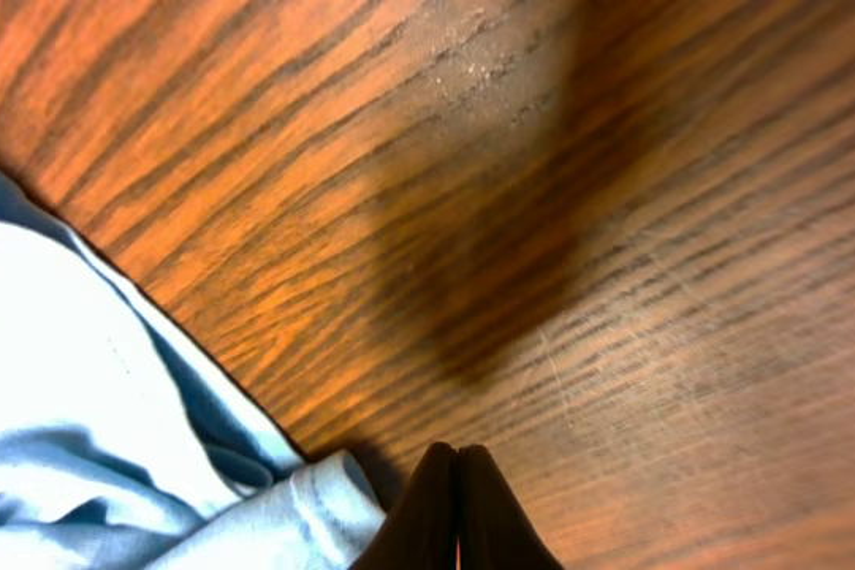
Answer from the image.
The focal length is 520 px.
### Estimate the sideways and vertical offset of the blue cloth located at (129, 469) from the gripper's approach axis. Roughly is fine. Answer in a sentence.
You'd move 86 millimeters left and 29 millimeters down.

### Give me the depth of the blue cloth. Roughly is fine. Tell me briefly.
134 millimeters or so.

